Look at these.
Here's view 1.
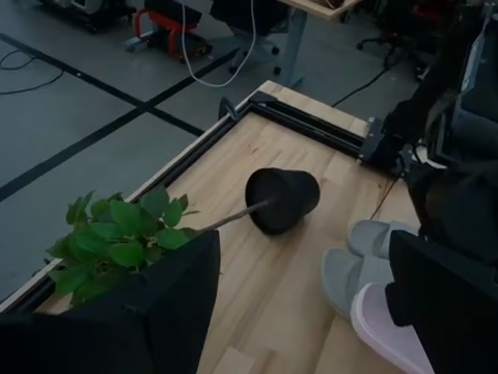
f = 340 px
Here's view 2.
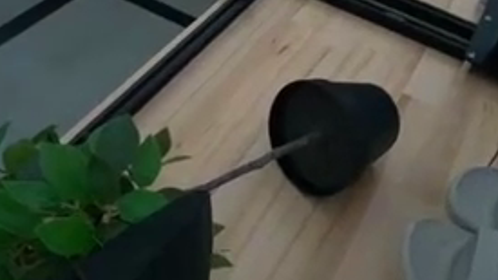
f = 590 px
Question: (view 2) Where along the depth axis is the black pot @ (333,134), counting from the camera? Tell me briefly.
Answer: Roughly 0.58 m.

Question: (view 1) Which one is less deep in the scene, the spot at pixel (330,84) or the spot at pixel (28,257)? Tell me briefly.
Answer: The closer one is the spot at pixel (28,257).

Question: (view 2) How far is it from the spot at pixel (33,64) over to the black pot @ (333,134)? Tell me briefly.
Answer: 1.57 m or so.

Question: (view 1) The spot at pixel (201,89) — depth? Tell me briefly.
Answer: I'd say 2.53 m.

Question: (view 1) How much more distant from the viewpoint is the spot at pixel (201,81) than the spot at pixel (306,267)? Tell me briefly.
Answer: Approximately 2.04 m.

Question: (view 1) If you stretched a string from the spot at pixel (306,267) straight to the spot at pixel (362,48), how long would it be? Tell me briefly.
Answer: Approximately 3.72 m.

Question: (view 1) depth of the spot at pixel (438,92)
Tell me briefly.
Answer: It's roughly 0.56 m from the lens.

